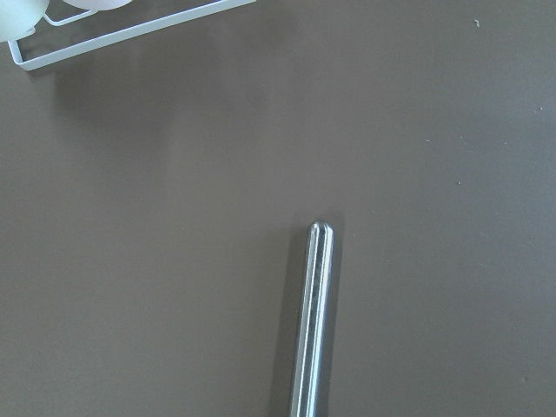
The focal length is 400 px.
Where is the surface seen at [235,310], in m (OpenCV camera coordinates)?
(-0.038, 0.090, 0.365)

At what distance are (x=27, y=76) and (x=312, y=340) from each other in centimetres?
35.1

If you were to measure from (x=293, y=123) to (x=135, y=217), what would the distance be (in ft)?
0.548

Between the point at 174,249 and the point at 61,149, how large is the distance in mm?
137

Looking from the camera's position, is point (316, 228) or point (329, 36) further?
point (329, 36)

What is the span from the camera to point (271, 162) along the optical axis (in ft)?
1.220

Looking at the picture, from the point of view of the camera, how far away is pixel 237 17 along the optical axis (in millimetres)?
377

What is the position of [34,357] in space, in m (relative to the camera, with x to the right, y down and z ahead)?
(-0.217, 0.131, 0.358)

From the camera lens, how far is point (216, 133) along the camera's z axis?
0.372 metres

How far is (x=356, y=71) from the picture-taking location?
14.88 inches

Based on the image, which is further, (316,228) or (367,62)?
(367,62)

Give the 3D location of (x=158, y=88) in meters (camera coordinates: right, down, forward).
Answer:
(-0.110, -0.113, 0.372)

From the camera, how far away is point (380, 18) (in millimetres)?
381

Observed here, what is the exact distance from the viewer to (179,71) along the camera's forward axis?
1.225 feet

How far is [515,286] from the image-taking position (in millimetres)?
373

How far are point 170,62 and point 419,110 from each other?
235 mm

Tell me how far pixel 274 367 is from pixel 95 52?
33.1cm

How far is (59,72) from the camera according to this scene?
0.370m

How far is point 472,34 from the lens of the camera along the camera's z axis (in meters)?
0.383

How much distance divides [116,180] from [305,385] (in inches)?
9.70
